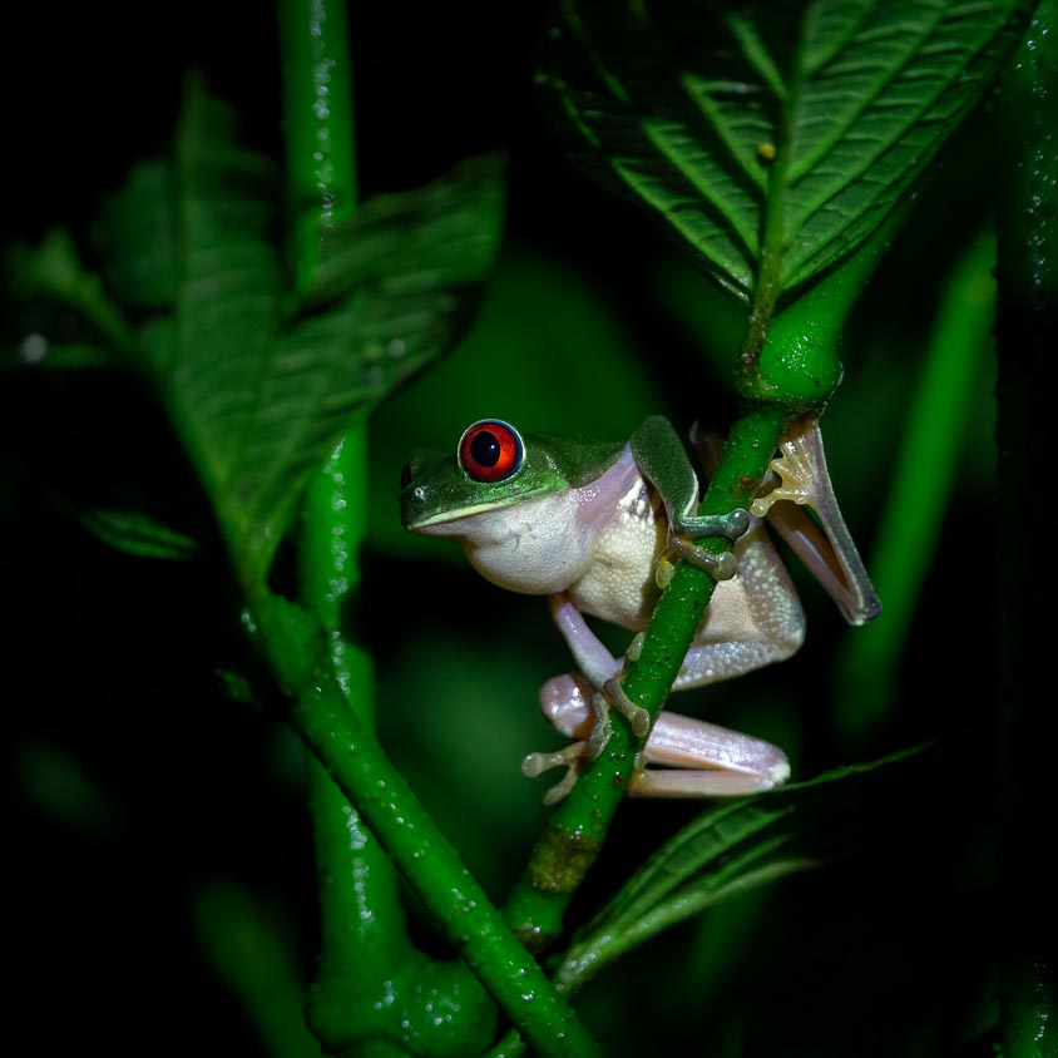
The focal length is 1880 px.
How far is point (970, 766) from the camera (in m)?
0.258
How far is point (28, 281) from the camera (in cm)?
19.1
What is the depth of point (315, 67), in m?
0.257
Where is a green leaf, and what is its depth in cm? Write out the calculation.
Pixel: (272, 341)
Endpoints: (191, 456), (487, 161)
Apparent size = √((487 − 191)² + (456 − 161)²) = 418 px
Physical size ≈ 4.5 cm
Depth = focal length × physical size ÷ apparent size = 1880 × 4.5 ÷ 418 = 20.2 cm
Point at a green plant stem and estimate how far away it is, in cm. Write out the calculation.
Pixel: (775, 399)
Endpoints: (523, 937), (900, 204)
Apparent size = √((900 − 523)² + (937 − 204)²) = 824 px
Physical size ≈ 10.1 cm
Depth = focal length × physical size ÷ apparent size = 1880 × 10.1 ÷ 824 = 23.0 cm
